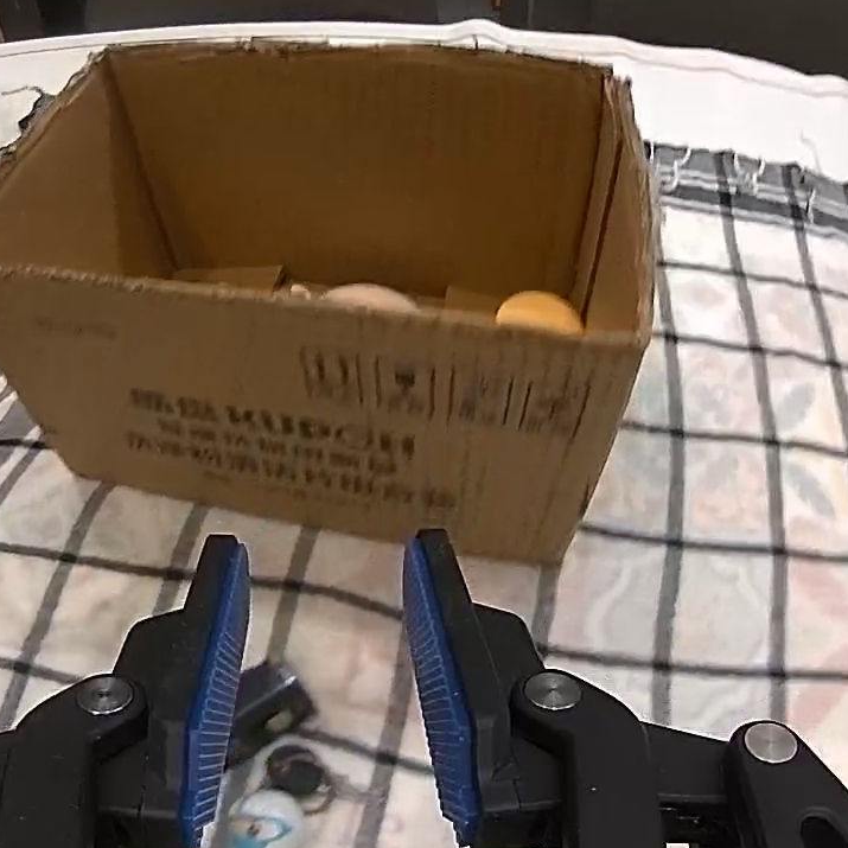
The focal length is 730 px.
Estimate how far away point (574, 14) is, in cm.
152.4
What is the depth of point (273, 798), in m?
0.220
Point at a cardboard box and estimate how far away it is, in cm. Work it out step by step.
Pixel: (426, 169)
Endpoints: (260, 514), (334, 47)
Size in pixels = √((334 − 260)² + (514 − 47)²) = 473 px
True size ≈ 19.8 cm
Depth = focal length × true size / size in pixels = 730 × 19.8 / 473 = 30.6 cm
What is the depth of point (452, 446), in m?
0.225
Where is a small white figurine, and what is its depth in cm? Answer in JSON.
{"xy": [267, 822], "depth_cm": 21.2}
